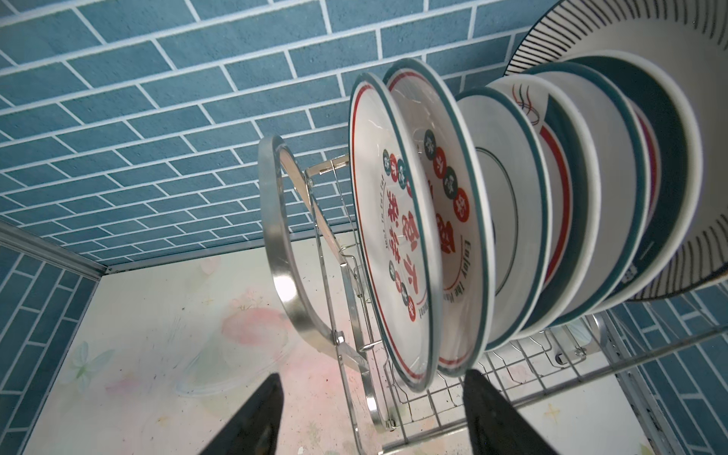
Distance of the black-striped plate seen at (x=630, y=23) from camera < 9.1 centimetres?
No
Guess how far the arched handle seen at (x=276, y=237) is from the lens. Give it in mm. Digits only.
150
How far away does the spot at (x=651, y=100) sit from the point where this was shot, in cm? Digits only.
13.9
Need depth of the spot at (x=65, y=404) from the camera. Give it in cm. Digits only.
53.7
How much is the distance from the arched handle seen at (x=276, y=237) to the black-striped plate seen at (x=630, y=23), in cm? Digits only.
24.8
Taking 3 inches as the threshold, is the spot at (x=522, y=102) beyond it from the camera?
Yes
